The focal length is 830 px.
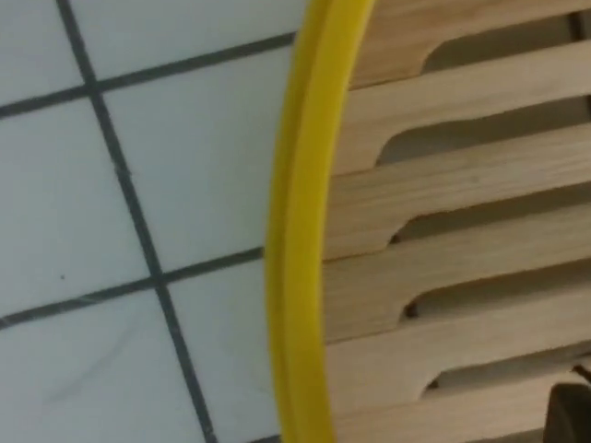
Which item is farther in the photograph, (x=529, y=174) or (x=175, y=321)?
(x=175, y=321)

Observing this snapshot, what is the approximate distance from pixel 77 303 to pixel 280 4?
0.074 m

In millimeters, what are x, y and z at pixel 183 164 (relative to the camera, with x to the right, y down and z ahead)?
(-23, -12, 173)

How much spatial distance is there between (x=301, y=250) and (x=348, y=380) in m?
0.027

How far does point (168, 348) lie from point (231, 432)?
0.023m

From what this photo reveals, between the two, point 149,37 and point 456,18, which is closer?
point 456,18

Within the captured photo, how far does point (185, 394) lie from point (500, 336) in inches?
2.72

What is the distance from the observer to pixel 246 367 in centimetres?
17.8

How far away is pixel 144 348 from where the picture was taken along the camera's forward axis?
0.580 ft

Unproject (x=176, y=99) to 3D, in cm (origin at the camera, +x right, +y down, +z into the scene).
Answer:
(-2.4, -2.5, 17.1)

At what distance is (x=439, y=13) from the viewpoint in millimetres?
142

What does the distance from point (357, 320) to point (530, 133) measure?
45 millimetres

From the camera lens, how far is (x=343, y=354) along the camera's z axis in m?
0.149

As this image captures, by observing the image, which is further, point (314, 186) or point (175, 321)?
point (175, 321)

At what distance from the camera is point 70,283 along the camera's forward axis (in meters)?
0.175

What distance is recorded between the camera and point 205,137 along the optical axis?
0.172 metres

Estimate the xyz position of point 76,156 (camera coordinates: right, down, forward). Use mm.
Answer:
(-44, -13, 172)

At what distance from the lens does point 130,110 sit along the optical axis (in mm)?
171

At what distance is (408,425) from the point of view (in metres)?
0.151

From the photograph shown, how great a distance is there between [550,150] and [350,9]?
4.3 centimetres

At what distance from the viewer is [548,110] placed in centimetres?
14.6
